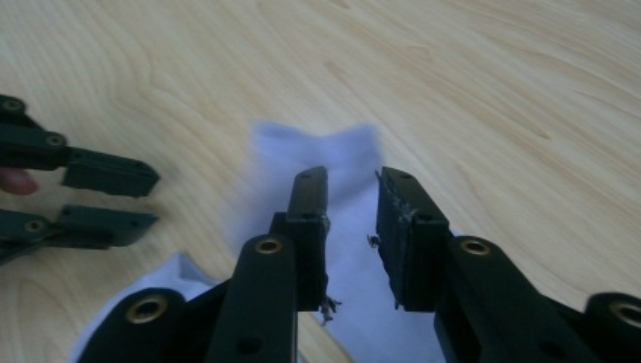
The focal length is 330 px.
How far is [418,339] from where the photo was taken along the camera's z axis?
15.4cm

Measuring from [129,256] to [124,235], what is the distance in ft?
0.097

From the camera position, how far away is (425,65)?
0.764 ft

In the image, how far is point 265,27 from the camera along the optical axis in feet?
0.840

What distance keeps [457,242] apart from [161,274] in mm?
148

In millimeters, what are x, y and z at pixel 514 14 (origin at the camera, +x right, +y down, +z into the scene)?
(153, -132, 255)

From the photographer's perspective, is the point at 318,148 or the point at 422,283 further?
the point at 318,148

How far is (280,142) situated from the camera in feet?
0.678

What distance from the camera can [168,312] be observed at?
57 mm

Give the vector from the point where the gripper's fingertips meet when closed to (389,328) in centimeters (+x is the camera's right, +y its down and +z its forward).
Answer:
(2.4, 6.2, 4.4)

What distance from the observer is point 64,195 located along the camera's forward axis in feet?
0.638

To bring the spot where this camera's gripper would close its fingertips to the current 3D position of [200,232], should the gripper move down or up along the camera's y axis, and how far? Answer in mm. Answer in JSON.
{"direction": "down", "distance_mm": 19}

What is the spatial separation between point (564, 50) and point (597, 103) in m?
0.050

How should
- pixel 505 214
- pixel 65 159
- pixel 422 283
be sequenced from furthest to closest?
pixel 505 214
pixel 65 159
pixel 422 283

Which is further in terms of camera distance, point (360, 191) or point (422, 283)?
point (360, 191)

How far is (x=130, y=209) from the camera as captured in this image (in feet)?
0.623

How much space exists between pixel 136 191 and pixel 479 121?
20.9cm

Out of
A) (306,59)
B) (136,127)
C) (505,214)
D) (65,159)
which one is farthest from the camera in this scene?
(306,59)

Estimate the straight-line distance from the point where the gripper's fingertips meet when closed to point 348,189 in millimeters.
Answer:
78

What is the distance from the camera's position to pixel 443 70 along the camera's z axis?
0.230 m

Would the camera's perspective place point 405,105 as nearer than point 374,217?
No

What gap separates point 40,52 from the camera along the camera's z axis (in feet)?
0.829

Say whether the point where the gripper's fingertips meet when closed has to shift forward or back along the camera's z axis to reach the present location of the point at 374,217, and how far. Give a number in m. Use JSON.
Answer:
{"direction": "forward", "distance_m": 0.070}

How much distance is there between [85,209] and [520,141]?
9.43 inches

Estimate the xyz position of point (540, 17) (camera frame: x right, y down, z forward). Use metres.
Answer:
(0.172, -0.128, 0.253)

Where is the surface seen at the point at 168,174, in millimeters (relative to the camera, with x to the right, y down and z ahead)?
(-92, -5, 199)

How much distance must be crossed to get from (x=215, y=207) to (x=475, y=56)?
8.17 inches
